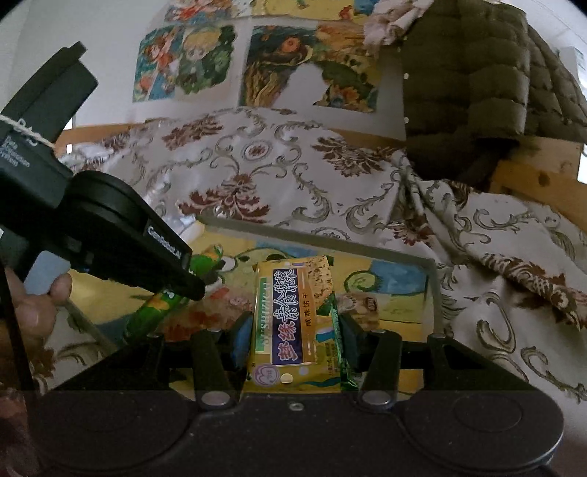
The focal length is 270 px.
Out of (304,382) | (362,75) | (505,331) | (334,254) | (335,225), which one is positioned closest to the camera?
(304,382)

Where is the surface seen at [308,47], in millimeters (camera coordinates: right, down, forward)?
(46, -800, 845)

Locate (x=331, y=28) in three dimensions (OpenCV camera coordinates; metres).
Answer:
(0.135, -0.877, 0.799)

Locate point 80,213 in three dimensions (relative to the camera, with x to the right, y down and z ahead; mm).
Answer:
(-85, -16, 82)

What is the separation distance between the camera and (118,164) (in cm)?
51.8

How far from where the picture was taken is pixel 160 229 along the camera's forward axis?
11.8cm

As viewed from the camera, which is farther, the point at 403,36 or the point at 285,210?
the point at 403,36

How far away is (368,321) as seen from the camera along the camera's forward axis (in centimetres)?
18.9

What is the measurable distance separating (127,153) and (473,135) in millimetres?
791

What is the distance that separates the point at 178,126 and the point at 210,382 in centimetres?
76.3

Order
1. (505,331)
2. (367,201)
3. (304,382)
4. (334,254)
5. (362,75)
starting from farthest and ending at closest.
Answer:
(362,75) → (367,201) → (334,254) → (505,331) → (304,382)

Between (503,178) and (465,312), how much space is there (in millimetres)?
421

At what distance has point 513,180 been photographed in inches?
15.45

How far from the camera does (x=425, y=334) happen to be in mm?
207

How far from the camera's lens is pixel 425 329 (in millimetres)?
213

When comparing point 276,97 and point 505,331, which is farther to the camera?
point 276,97

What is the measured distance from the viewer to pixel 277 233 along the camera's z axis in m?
0.369

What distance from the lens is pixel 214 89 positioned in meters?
0.947

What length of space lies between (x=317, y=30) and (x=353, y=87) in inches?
11.28

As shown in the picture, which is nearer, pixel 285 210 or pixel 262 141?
pixel 285 210

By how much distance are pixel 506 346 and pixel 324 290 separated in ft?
0.480

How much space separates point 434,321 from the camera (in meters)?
0.202

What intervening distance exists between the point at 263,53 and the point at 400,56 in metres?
0.535
